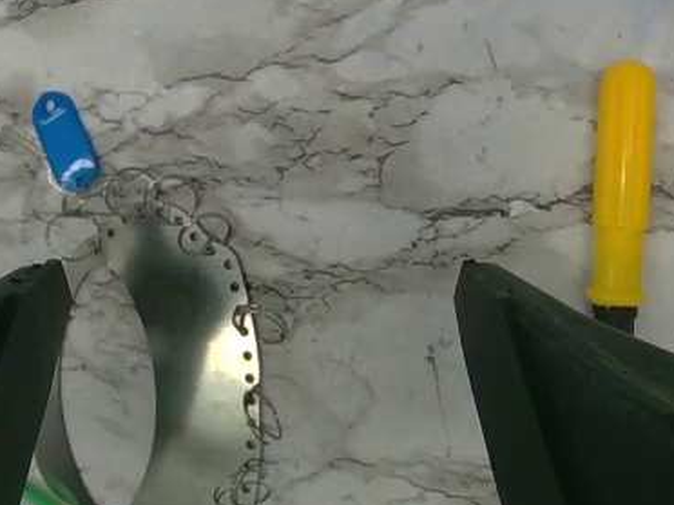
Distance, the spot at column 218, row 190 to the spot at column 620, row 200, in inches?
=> 6.0in
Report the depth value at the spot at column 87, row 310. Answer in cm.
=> 32.0cm
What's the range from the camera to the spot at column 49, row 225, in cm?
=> 31.9cm
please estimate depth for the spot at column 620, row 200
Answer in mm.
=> 241mm
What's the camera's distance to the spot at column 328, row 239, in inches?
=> 11.2in
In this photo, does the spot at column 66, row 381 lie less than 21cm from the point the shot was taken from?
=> No
